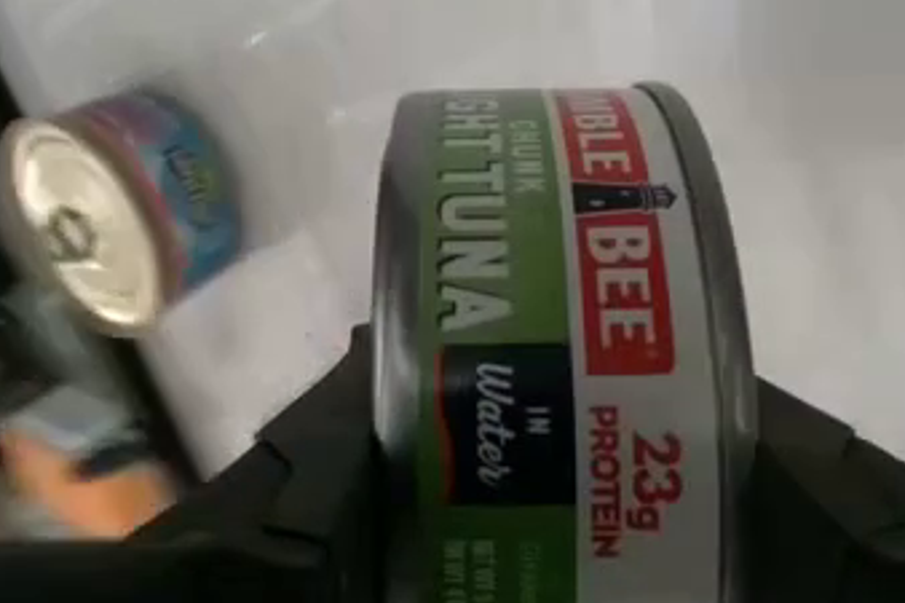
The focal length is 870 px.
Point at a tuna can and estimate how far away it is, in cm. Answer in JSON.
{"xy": [560, 333], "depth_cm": 7.4}
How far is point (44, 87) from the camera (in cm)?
38.6
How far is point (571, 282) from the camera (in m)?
0.08
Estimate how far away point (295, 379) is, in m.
0.35
